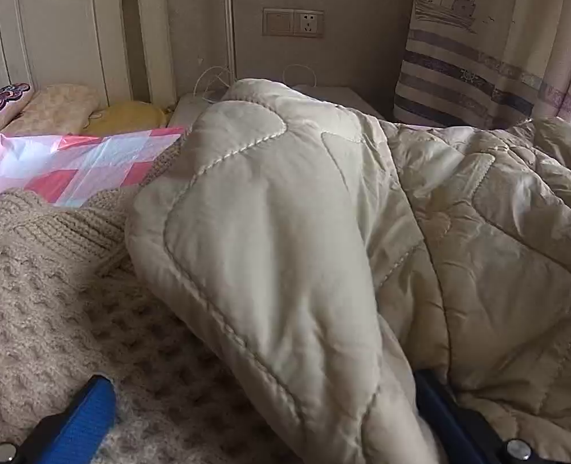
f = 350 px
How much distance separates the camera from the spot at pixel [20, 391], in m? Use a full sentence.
The distance from the camera to the spot at pixel [20, 391] is 0.084 m.
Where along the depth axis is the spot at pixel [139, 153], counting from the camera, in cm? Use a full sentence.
The camera sees the spot at pixel [139, 153] at a depth of 31.0 cm.
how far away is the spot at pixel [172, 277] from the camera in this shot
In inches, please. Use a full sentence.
The spot at pixel [172, 277] sits 3.3 in from the camera.
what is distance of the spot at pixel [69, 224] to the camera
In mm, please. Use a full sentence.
The spot at pixel [69, 224] is at a depth of 148 mm.
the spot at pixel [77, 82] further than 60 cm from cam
Yes.
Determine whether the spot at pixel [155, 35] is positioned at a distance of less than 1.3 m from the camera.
Yes.
